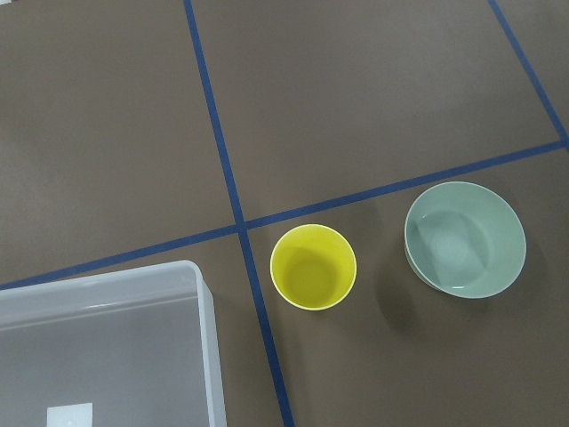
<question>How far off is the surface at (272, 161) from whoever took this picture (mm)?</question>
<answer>484</answer>
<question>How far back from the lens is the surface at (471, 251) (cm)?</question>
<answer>45.0</answer>
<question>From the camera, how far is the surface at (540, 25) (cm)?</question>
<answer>54.1</answer>
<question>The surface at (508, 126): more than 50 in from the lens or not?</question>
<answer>nope</answer>
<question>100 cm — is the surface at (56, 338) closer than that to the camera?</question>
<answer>yep</answer>
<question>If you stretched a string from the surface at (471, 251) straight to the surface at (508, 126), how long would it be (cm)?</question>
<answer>16.6</answer>
